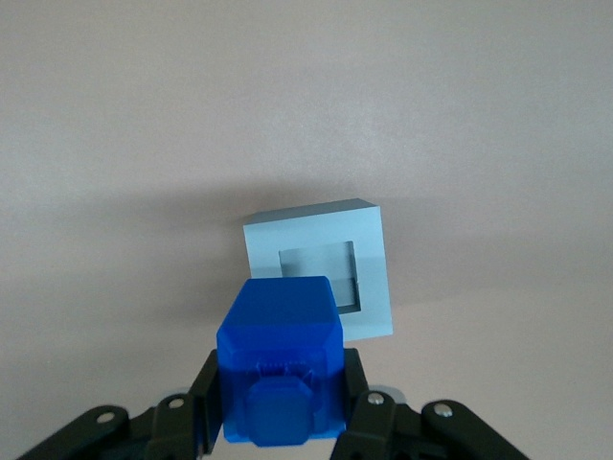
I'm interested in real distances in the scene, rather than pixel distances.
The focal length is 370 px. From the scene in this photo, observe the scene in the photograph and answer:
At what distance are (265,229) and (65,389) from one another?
26.0 cm

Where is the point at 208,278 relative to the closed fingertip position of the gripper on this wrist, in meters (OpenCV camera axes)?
(-0.080, -0.011, 0.169)

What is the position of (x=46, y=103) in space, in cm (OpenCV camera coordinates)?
(-21.7, -10.4, 30.0)

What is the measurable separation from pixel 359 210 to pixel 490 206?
0.500 ft

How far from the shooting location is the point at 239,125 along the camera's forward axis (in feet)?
1.011

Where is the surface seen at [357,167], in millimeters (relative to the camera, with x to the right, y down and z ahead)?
(40, -54, 316)

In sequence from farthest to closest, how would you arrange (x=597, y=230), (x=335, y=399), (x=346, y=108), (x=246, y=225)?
(x=597, y=230)
(x=346, y=108)
(x=246, y=225)
(x=335, y=399)

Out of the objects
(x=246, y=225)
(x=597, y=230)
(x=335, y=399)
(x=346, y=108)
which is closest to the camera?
(x=335, y=399)

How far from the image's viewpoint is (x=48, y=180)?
0.308 meters

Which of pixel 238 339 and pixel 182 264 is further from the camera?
pixel 182 264

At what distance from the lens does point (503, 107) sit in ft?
1.031

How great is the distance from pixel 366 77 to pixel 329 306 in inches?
8.75

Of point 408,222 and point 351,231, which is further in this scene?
point 408,222

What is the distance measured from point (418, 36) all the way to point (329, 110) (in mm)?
96

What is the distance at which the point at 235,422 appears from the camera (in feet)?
0.434

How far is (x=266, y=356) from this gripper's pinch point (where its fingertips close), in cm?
2.7

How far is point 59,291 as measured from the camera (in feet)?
1.053

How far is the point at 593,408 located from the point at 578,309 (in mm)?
103

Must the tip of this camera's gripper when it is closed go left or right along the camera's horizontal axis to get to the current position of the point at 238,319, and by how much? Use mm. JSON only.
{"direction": "left", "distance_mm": 19}

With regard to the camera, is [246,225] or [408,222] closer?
[246,225]

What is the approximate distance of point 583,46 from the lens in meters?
0.311

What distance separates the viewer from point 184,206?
12.41 inches

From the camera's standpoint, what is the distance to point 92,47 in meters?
0.296

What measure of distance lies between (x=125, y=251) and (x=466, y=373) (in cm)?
32.9

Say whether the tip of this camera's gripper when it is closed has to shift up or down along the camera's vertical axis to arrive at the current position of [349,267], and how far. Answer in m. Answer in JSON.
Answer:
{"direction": "up", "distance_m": 0.028}

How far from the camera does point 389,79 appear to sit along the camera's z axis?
1.010 ft

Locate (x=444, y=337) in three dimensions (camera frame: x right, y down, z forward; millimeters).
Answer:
(124, 99, 339)
